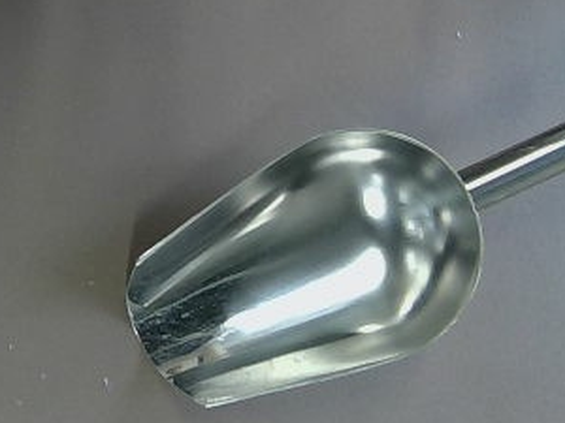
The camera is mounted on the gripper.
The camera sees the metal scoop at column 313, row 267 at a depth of 37.3cm.
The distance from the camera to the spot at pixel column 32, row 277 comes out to 36.5cm.
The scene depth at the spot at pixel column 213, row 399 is 37.1cm.
